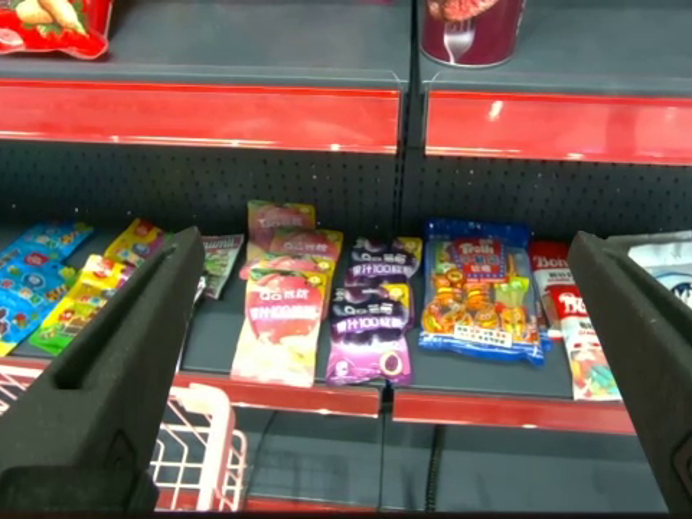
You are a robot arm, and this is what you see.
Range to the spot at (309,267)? 0.715 m
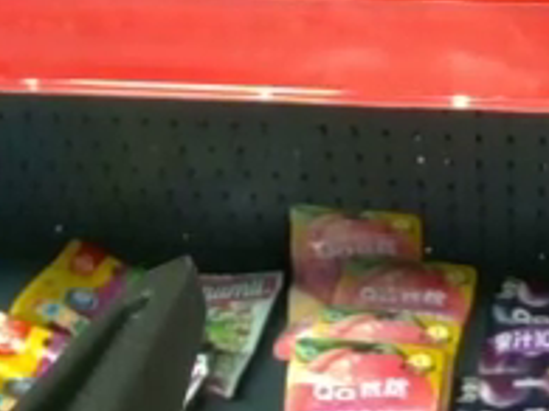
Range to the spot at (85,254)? 0.883 m
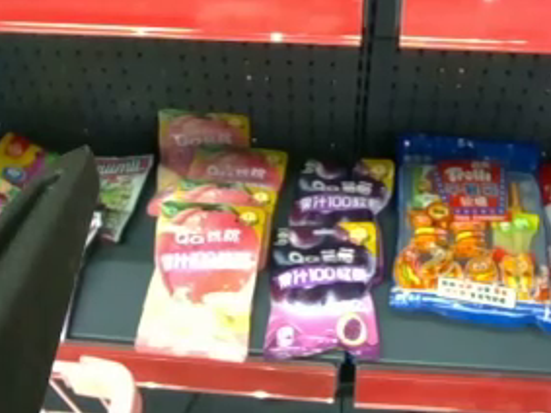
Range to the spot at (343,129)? 0.780 m
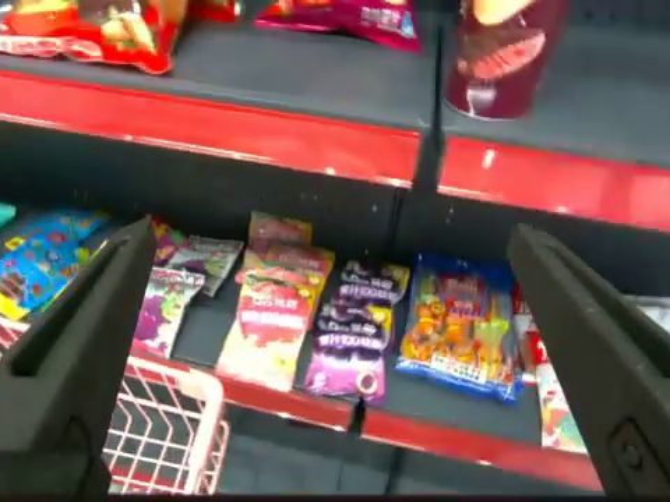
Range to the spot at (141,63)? 0.417 m
